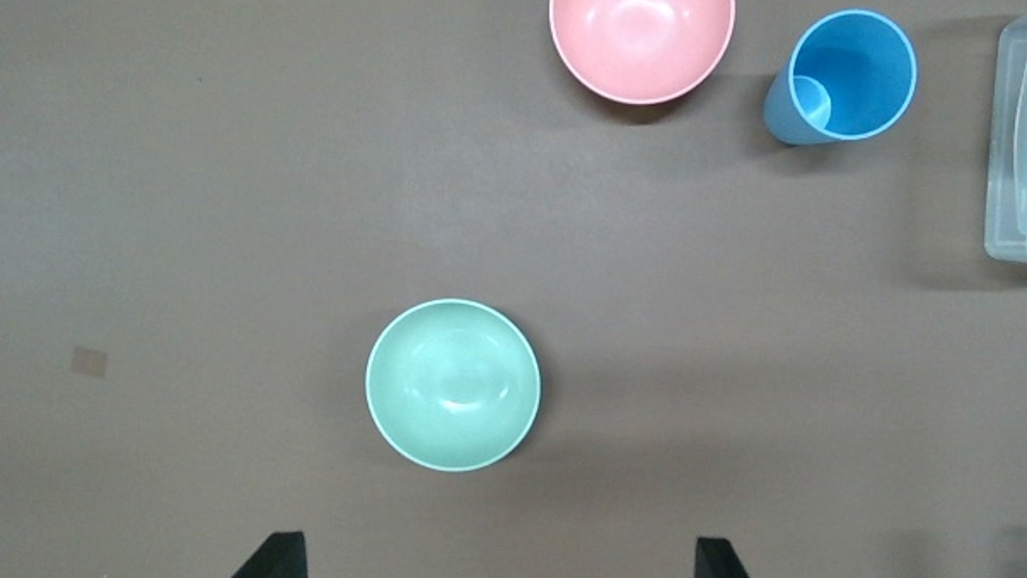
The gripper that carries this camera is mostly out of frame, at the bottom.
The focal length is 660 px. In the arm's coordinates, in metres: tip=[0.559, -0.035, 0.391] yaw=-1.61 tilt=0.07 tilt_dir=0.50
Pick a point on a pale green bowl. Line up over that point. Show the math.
Pale green bowl: at (452, 384)
Spot straight below the gripper: (550, 355)
Gap right in the picture ≈ -0.082 m
Gap up in the picture ≈ -0.024 m
Picture right, in the arm's axes = (cos(yaw), sin(yaw)) = (cos(-1.61), sin(-1.61)) = (-0.039, -0.999)
Picture up, in the arm's axes = (-sin(yaw), cos(yaw)) = (0.999, -0.039)
Move = gap right * picture right + gap up * picture up = -0.082 * (-0.039, -0.999) + (-0.024) * (0.999, -0.039) = (-0.021, 0.083) m
Target = tip + move = (0.559, -0.035) + (-0.021, 0.083) = (0.538, 0.048) m
Distance to move = sqrt((-0.021)^2 + 0.083^2) = 0.086 m
Lined up before moving (within 0.02 m)? 0.086 >= 0.02, so no
